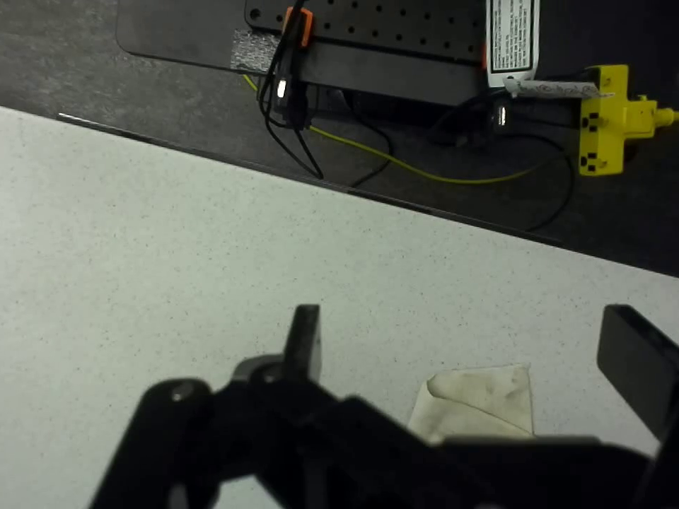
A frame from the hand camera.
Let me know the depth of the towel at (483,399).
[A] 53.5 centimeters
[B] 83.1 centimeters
[A] 53.5 centimeters
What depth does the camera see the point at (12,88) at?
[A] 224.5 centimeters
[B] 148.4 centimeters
[B] 148.4 centimeters
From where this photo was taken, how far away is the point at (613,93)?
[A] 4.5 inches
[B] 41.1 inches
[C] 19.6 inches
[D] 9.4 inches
[C] 19.6 inches
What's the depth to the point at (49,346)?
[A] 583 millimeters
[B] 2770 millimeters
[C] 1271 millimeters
[A] 583 millimeters
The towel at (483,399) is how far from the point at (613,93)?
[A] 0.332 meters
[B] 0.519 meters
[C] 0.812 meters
[A] 0.332 meters
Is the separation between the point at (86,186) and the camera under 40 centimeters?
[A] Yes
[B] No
[B] No
